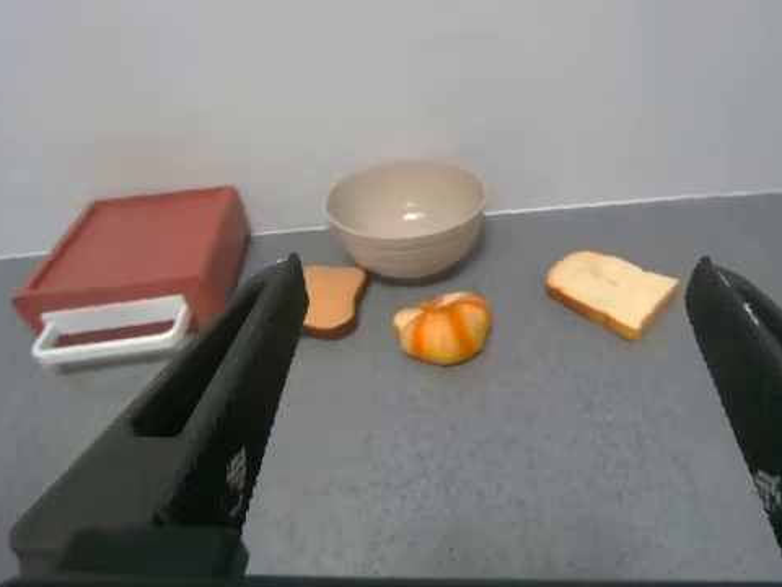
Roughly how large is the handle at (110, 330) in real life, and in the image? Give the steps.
Actual size ≈ 15.6 cm
Edges: (36, 341), (190, 320)
Size in pixels = √((190 − 36)² + (341 − 320)²) = 155 px
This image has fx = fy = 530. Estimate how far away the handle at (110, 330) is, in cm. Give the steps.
Distance from the camera = focal length × actual size ÷ size in pixels = 530 × 15.6 ÷ 155 = 53.3 cm
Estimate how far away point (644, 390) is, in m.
0.516
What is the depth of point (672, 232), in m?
0.731
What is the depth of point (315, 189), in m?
0.744
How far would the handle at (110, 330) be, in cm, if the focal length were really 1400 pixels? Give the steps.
Distance from the camera = focal length × actual size ÷ size in pixels = 1400 × 15.6 ÷ 155 = 140.9 cm
